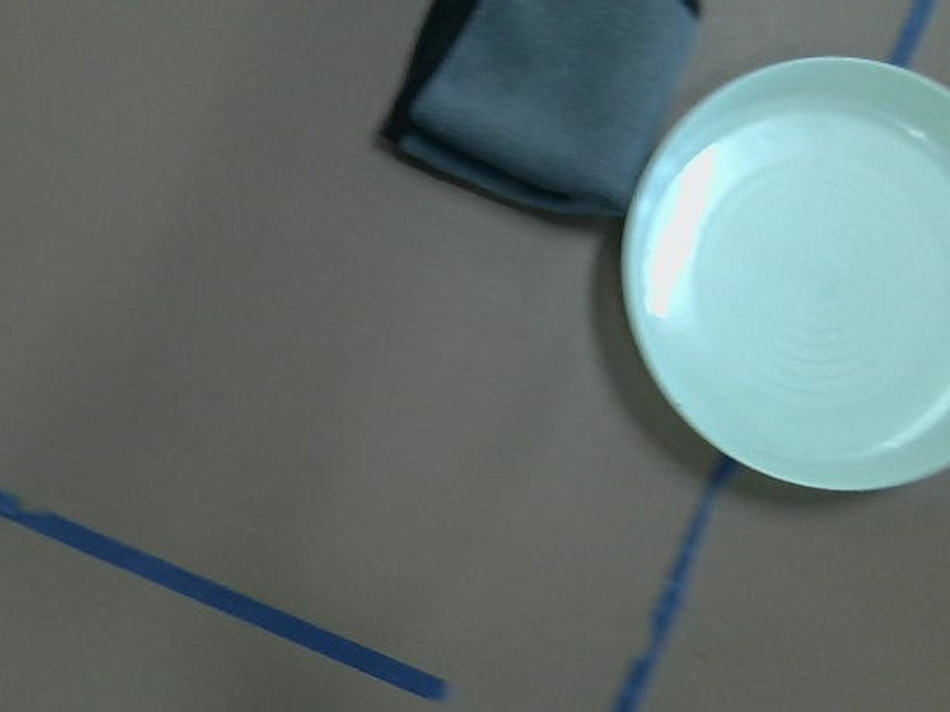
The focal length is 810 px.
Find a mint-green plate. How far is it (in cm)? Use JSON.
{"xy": [810, 270], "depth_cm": 35.4}
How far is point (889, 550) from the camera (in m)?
0.350
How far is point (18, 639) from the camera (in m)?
0.329
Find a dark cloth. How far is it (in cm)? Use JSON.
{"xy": [548, 90], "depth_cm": 33.7}
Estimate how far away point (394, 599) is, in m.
0.337
